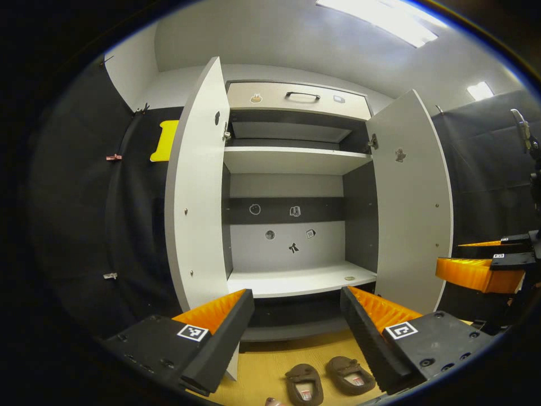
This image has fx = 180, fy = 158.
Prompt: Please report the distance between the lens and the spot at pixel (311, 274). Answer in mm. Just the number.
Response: 559

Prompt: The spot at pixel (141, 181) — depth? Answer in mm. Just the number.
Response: 837

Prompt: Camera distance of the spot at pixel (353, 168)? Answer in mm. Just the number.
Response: 640

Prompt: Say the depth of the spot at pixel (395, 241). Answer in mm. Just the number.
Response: 388

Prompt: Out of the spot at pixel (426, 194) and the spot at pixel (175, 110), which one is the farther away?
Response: spot at pixel (175, 110)

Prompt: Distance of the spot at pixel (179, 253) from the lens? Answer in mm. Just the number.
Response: 197

